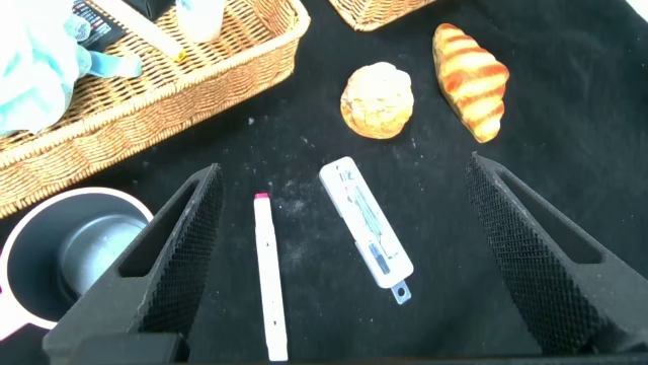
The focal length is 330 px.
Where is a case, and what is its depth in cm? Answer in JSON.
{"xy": [367, 230], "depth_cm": 30.2}
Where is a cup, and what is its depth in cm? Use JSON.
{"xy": [70, 252], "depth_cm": 24.5}
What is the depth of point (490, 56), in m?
0.37
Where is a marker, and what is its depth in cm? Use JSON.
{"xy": [265, 274], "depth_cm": 26.7}
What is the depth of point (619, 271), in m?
0.07
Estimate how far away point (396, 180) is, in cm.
34.2
